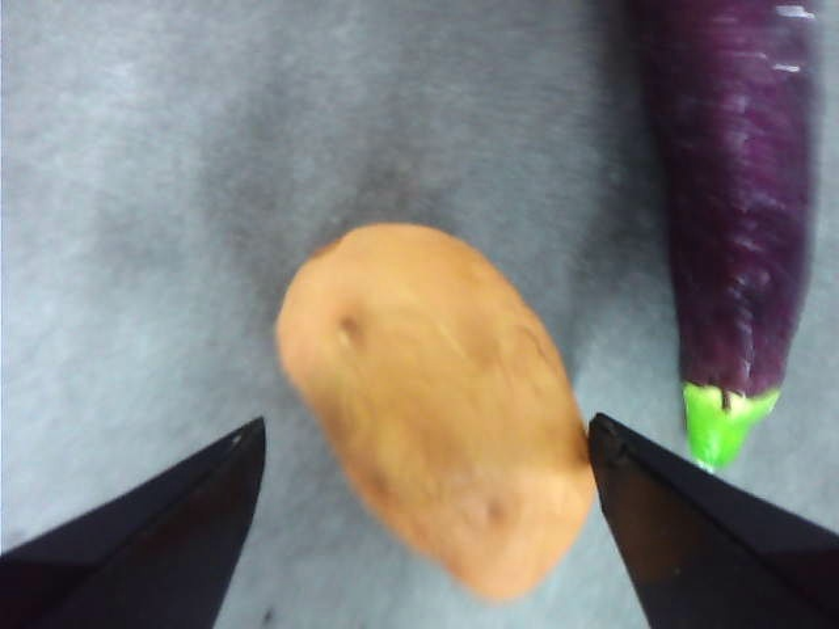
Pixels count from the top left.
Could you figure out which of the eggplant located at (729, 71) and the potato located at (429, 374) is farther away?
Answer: the eggplant
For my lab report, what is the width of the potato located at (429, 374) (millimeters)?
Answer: ~54 millimeters
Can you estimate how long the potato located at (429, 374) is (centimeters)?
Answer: ~9 centimeters
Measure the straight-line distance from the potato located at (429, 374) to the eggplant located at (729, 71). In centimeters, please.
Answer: ~10 centimeters
